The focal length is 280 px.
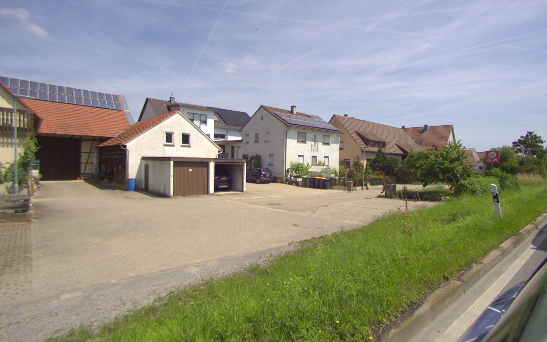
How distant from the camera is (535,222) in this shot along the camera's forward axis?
7.40m

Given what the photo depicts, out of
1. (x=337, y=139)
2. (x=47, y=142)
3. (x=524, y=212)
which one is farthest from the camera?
(x=337, y=139)

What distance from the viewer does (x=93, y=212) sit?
11936 mm

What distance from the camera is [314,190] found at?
26417 mm

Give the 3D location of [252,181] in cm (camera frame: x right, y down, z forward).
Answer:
(-207, 164, 3394)

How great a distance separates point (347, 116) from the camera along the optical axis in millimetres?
48981

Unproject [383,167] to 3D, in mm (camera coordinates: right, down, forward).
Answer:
(16021, -80, 39711)

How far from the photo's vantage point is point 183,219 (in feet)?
35.0

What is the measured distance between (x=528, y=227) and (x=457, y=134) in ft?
243

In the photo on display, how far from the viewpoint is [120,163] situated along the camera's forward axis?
23106 millimetres

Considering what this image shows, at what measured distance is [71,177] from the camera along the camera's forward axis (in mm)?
29609

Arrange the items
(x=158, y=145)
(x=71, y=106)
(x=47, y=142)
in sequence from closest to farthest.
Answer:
(x=158, y=145), (x=47, y=142), (x=71, y=106)

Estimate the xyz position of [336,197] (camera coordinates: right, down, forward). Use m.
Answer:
(4.71, 2.05, 20.10)

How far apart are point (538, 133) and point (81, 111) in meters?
68.0

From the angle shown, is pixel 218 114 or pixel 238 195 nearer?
pixel 238 195

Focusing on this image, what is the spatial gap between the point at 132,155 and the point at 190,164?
20.5 feet

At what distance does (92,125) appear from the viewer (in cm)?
3012

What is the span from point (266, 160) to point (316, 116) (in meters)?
11.4

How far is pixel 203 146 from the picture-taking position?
2606 cm

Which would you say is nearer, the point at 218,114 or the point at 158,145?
the point at 158,145

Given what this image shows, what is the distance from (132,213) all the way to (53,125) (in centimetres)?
2284

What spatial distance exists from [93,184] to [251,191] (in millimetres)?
15042

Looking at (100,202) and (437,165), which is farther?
(437,165)
